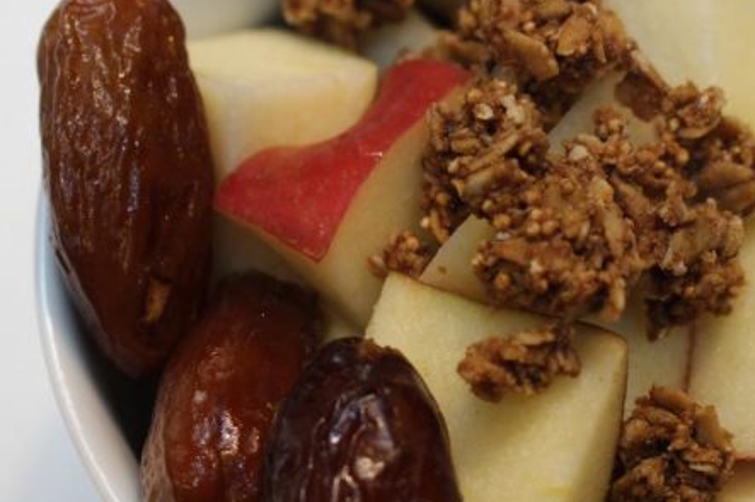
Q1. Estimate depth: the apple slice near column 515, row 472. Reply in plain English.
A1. Around 222 millimetres.

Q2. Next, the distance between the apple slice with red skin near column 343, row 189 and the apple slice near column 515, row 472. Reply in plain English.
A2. It's about 36 millimetres.

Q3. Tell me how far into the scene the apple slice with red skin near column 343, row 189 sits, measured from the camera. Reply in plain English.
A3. Depth: 236 millimetres.

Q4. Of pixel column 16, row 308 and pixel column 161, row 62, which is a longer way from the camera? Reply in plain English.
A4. My answer is pixel column 16, row 308.

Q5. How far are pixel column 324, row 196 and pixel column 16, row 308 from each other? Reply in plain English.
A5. The distance is about 84 millimetres.

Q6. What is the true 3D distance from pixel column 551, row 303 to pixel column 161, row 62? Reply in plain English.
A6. About 49 millimetres.

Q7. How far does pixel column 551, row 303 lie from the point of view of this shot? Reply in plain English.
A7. It's about 222 millimetres away.

